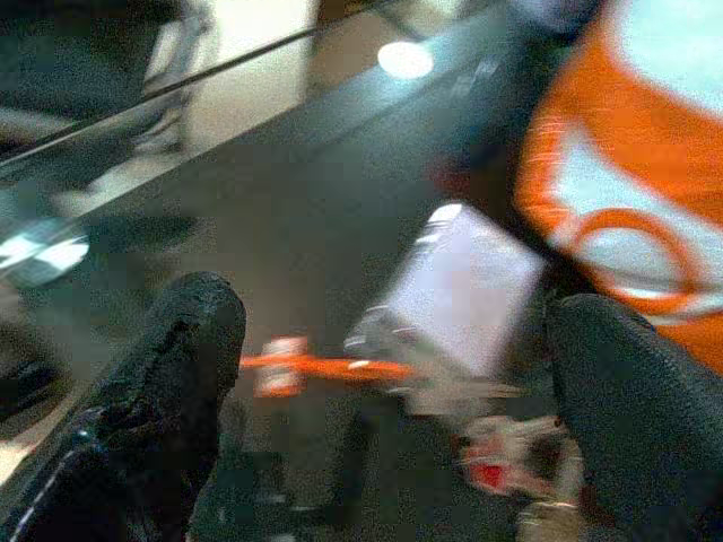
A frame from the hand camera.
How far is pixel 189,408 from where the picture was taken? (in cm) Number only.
6.9
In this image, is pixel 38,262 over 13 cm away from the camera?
yes
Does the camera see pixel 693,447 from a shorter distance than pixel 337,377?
yes
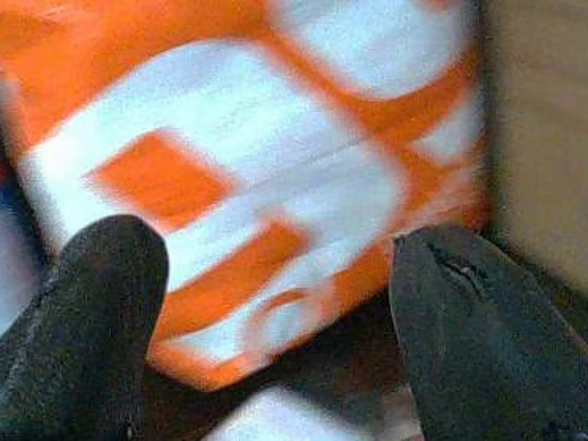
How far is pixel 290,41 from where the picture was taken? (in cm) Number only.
36.8
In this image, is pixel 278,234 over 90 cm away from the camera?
no
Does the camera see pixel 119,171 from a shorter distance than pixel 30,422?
no
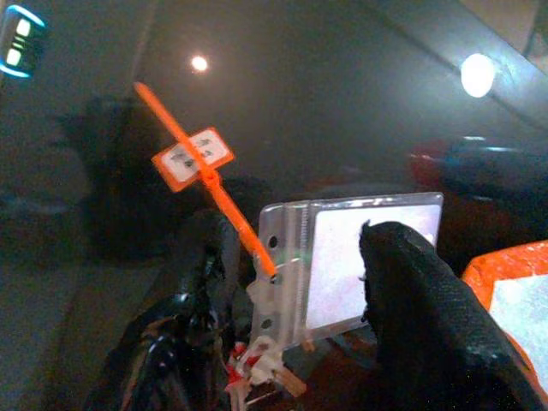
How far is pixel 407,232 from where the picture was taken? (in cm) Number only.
8.5
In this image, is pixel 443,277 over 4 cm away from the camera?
yes
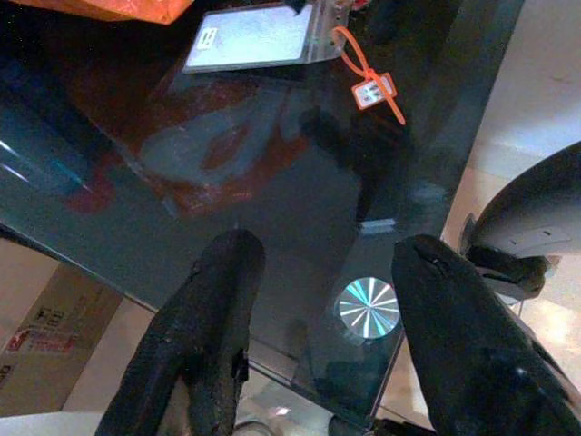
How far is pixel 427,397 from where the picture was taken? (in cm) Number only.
8.1
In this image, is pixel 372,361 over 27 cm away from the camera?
no
